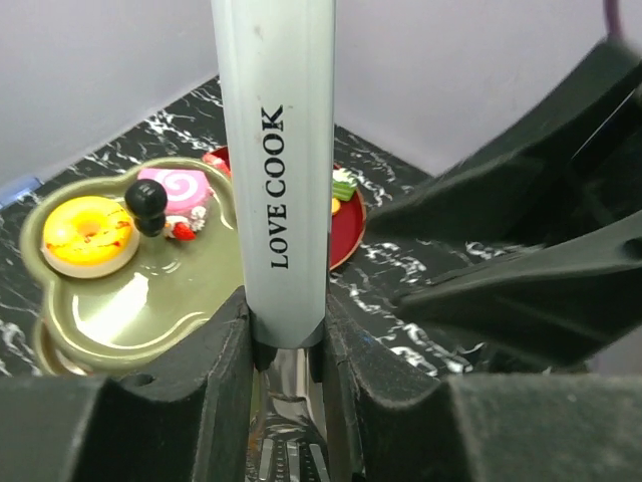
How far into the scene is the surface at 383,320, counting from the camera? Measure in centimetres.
63.8 cm.
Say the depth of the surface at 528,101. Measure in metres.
0.712 m.
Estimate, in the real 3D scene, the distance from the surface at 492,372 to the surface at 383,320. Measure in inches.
6.5 in.
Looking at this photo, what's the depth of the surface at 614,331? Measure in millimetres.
164 mm.
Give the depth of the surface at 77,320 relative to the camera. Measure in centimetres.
29.8 cm.
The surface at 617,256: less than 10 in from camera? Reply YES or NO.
YES.
